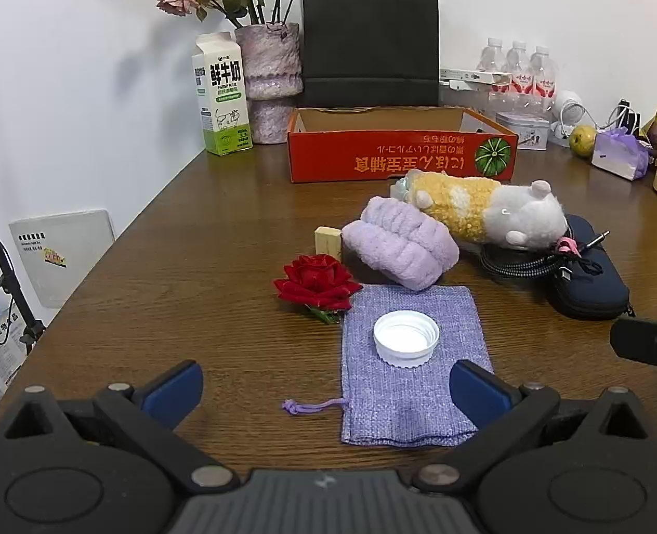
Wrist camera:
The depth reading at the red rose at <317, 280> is 26.9cm.
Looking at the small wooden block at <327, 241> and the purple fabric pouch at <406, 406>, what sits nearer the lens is the purple fabric pouch.
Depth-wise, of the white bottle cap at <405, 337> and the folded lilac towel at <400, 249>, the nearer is the white bottle cap.
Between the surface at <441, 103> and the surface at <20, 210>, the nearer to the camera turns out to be the surface at <441, 103>.
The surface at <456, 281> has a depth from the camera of 31.4cm.
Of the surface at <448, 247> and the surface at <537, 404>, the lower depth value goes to the surface at <537, 404>.
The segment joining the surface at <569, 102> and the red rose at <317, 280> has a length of 79.9cm.
